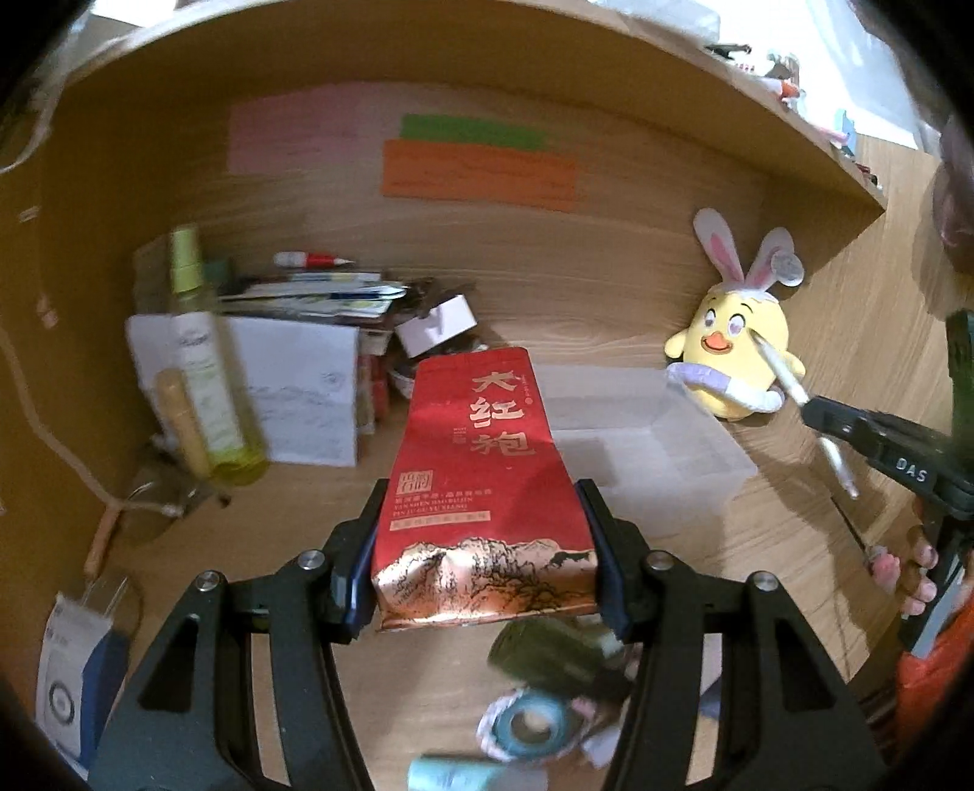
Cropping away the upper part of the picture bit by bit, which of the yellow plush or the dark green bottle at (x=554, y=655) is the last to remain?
the dark green bottle
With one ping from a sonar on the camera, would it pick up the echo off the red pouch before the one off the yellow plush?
yes
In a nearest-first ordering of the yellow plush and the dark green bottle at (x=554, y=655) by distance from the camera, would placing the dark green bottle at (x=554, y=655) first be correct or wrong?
correct
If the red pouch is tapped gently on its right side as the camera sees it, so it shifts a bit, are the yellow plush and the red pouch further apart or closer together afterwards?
further apart
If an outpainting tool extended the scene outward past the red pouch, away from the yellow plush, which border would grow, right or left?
left
